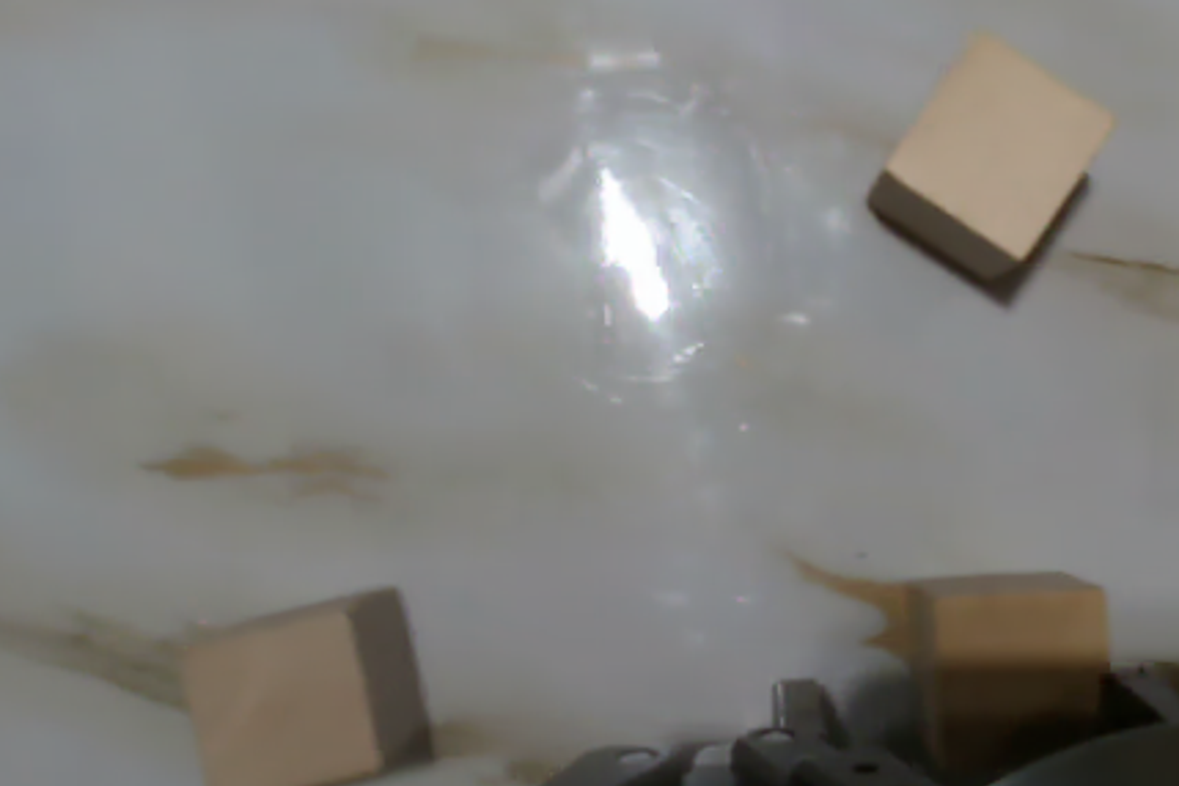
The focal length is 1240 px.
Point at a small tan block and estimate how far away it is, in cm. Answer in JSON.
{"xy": [306, 696], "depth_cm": 21.1}
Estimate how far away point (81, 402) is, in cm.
24.2
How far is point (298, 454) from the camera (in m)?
0.242
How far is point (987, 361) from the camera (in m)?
0.243
